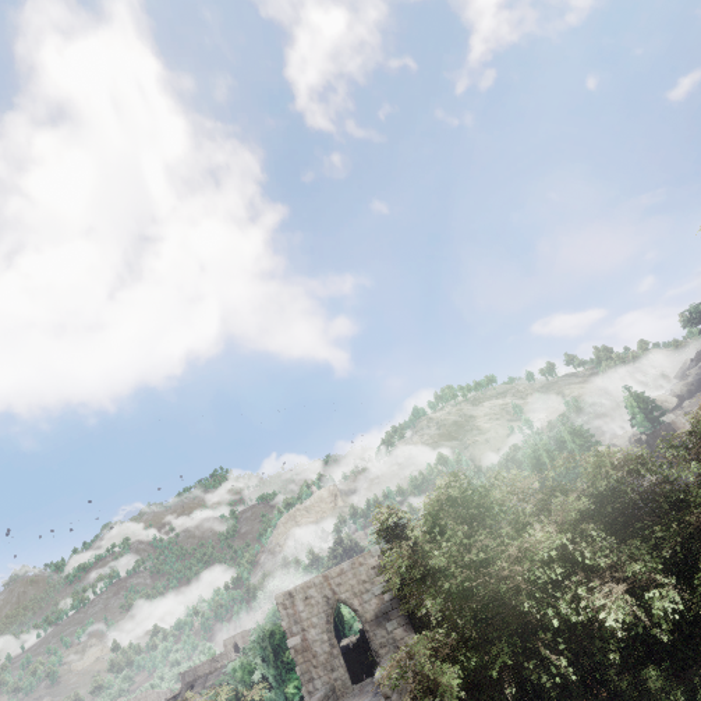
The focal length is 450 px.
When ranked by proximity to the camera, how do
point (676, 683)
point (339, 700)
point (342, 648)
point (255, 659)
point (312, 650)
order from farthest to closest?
point (255, 659), point (342, 648), point (312, 650), point (339, 700), point (676, 683)

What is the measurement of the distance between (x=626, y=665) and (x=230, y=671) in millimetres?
31840

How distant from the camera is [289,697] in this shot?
2992 cm

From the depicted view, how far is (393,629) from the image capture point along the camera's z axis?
21.4m

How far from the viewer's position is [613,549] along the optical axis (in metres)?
8.73

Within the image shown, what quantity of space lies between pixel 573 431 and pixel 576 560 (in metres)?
56.7

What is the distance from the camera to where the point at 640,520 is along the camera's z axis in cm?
960

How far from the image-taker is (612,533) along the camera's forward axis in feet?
34.5

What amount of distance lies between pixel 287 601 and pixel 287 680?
41.9ft

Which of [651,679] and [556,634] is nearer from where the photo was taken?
[651,679]

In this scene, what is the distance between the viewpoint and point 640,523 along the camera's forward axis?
9.52 m

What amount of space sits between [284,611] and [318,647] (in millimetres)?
2379

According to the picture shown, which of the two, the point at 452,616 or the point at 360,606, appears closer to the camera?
the point at 452,616

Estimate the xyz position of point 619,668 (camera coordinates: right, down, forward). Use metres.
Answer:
(5.31, 6.33, 8.69)

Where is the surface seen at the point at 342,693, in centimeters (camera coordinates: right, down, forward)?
(-42, 1634, 2054)

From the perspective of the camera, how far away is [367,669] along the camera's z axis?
25.4m

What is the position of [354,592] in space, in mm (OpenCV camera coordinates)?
(191, 12509, 22360)

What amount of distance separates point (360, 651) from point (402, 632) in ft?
21.4

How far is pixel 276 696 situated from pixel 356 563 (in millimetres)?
14253

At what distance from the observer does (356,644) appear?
26.0 metres

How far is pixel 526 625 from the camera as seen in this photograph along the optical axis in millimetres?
9036

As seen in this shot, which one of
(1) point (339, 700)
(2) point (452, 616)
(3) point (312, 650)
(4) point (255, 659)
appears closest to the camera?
(2) point (452, 616)

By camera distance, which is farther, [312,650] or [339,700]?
[312,650]
